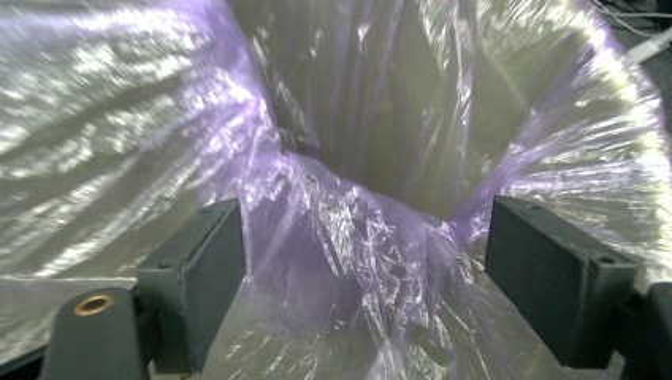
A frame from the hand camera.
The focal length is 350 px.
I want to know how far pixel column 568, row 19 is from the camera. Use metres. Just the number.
0.119
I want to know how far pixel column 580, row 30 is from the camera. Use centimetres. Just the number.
11.7
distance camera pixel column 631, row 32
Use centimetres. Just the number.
142.7
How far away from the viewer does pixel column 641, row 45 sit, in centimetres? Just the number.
137.4
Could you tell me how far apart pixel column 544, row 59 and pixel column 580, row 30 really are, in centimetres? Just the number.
1.3
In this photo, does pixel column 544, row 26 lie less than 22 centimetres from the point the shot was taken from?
Yes
